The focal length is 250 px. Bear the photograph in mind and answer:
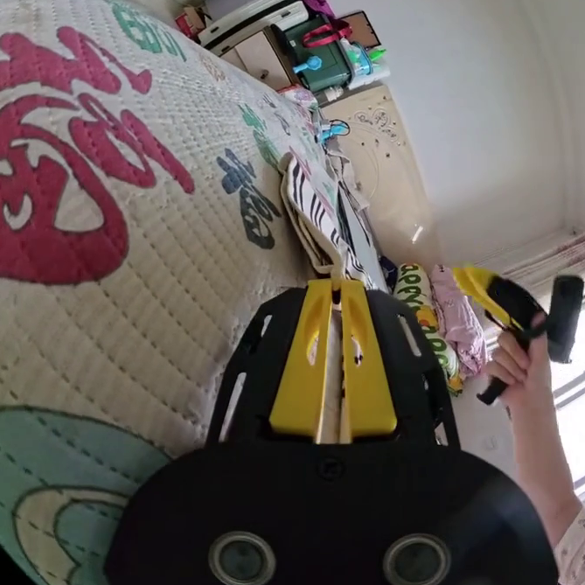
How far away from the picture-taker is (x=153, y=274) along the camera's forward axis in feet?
0.400

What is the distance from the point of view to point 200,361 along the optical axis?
131 millimetres

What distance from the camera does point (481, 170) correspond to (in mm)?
2015

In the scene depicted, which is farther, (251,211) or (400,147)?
(400,147)

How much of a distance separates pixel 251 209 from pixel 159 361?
18.8cm

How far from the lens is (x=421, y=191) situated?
2276 mm

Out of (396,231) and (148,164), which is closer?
(148,164)

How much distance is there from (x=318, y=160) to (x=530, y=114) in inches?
118.15

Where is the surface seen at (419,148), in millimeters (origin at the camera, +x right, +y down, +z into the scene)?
(1270, -1506, 2041)

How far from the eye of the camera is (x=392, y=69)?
1632 millimetres

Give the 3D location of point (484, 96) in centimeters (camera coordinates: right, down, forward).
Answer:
(196.1, -211.2, 153.5)

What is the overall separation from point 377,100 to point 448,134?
0.854m

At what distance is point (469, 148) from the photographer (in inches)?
75.43

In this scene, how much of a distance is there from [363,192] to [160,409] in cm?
254.0

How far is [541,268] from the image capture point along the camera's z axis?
1933 millimetres

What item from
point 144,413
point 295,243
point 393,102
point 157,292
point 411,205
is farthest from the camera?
point 411,205

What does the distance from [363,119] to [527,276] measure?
2.624 m

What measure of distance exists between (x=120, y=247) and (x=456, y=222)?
318.9 centimetres

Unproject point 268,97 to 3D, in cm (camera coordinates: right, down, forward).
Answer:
(-9.4, -55.9, 58.2)

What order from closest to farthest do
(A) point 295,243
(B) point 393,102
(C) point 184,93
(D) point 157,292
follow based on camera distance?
(D) point 157,292 < (C) point 184,93 < (A) point 295,243 < (B) point 393,102

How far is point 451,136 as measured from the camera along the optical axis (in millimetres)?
1895

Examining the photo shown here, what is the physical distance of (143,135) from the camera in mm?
132

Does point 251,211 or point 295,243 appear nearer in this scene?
point 251,211
